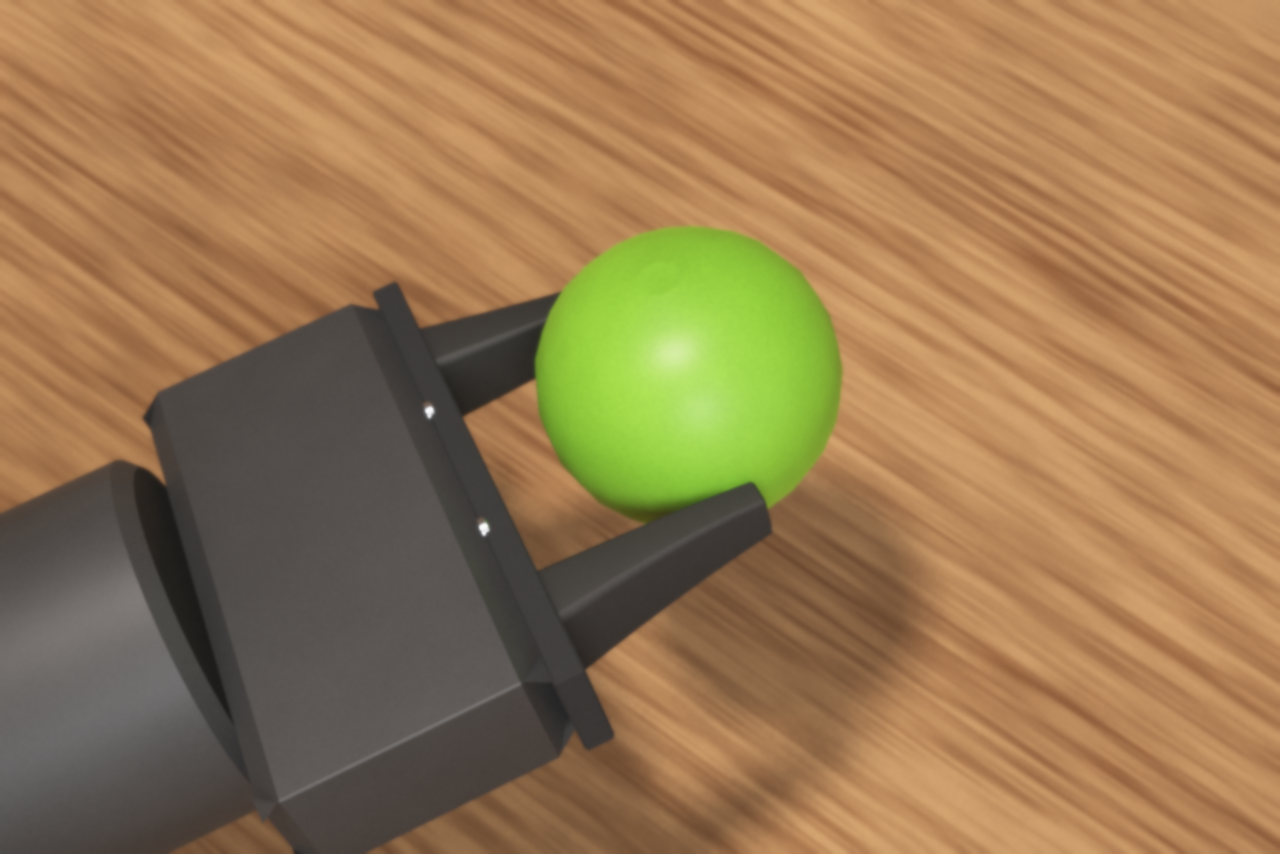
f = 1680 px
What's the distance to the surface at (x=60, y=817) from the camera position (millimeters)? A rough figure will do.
290mm
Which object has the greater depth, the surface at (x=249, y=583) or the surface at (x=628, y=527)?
The surface at (x=628, y=527)
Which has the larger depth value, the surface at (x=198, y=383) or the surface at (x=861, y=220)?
The surface at (x=861, y=220)
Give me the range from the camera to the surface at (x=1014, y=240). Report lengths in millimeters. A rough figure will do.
459mm
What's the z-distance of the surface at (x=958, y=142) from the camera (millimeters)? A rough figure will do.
470mm
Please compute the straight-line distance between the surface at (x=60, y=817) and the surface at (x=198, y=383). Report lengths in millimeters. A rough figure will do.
97mm
